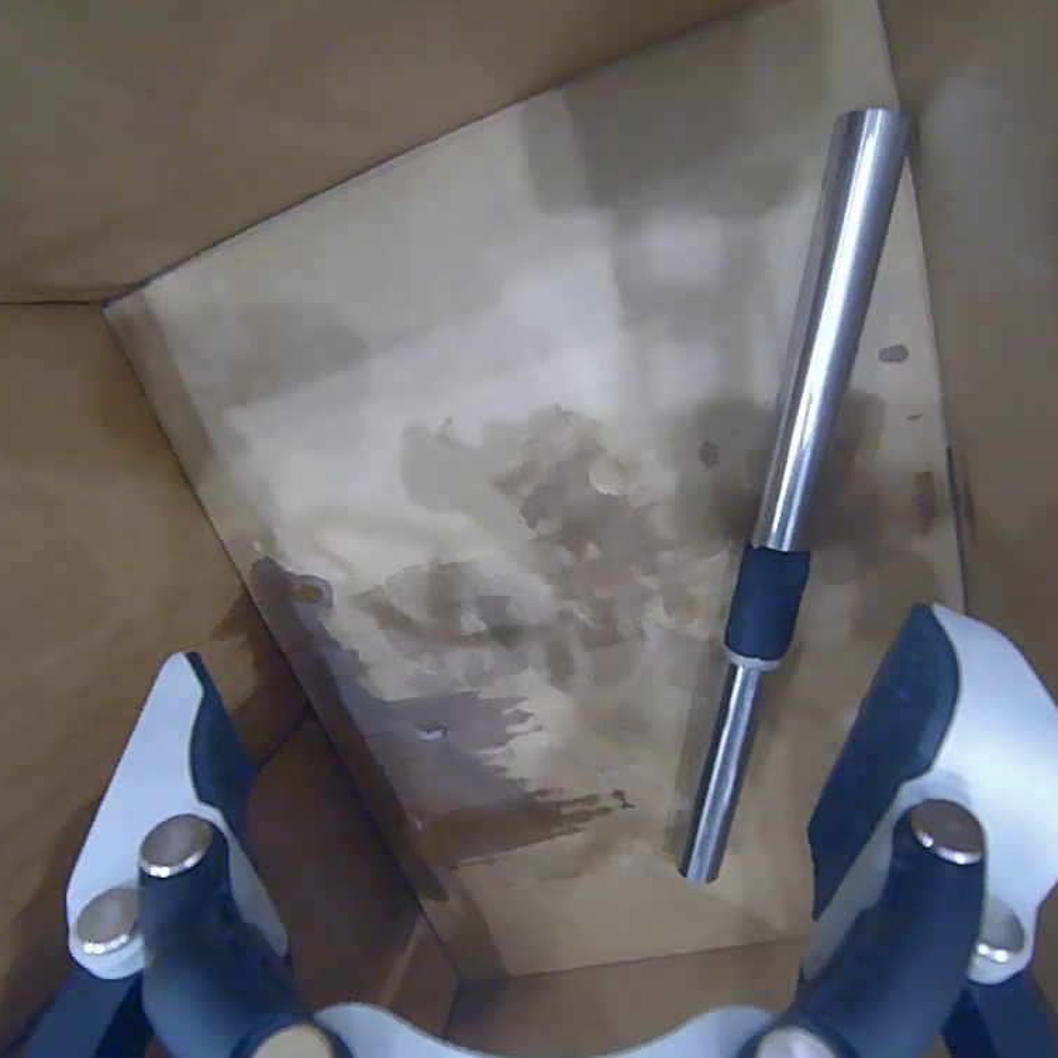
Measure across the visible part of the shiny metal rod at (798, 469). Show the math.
Real span ~ 22.8 cm
Endpoints: (708, 882), (878, 107)
Span in the image = sqrt((878 - 708)**2 + (882 - 107)**2) = 793 px
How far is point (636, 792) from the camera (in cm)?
24.5
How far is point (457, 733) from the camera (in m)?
0.241
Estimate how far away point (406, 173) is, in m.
0.171
